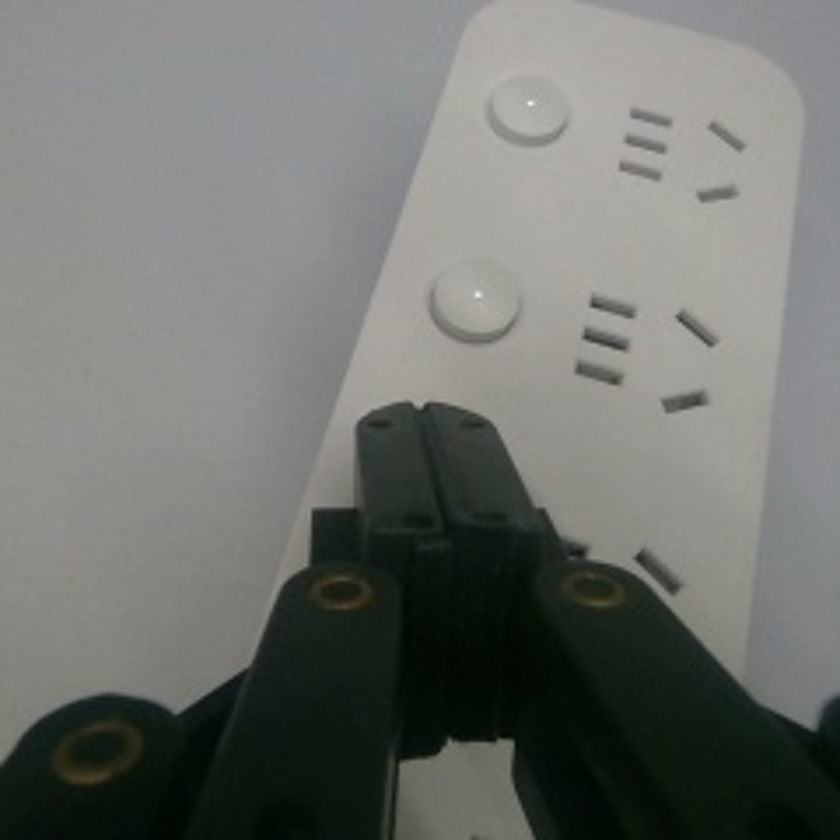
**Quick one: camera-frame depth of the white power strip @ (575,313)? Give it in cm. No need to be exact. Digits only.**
13

